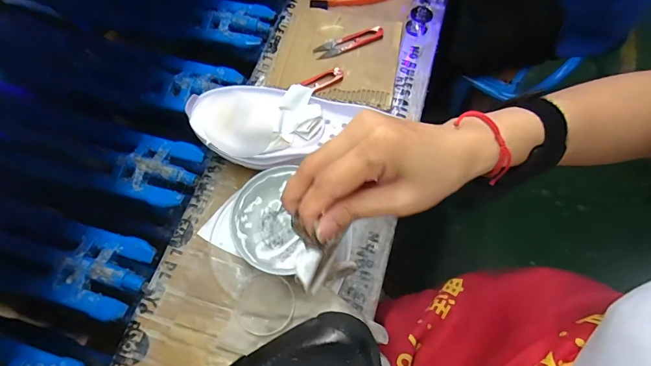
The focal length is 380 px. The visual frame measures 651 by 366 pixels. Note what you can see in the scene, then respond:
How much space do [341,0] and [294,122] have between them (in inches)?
10.37

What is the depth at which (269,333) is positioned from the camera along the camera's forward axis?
14.73 inches

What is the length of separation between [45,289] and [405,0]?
0.619 m

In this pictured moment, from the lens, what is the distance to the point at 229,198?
43.4 cm

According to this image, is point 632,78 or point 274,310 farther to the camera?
point 274,310

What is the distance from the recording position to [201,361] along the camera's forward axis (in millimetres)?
372

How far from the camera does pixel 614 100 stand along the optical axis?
11.35 inches

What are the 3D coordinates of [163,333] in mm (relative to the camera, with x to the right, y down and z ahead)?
(-163, 151, 381)

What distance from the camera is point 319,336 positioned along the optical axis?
0.269 m

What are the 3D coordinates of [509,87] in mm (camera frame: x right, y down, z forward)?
(378, -197, 780)

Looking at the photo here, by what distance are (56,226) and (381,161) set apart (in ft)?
1.533

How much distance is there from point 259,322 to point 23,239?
32.4 centimetres

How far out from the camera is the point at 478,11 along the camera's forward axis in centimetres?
83.9

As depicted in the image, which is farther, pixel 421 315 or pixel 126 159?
pixel 126 159

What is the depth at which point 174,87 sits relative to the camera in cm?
55.7

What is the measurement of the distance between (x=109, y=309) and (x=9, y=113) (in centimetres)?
34.2

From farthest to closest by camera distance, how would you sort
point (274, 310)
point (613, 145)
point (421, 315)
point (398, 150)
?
point (421, 315) → point (274, 310) → point (613, 145) → point (398, 150)

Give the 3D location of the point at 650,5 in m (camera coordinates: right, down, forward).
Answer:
(0.497, -0.271, 0.580)

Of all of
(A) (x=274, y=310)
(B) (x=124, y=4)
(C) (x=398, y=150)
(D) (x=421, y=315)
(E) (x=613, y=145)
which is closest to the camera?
(C) (x=398, y=150)

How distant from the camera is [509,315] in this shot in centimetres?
42.3

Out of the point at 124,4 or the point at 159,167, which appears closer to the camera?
the point at 159,167

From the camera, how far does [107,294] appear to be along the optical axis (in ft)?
1.444

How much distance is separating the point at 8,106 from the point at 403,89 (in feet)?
1.856
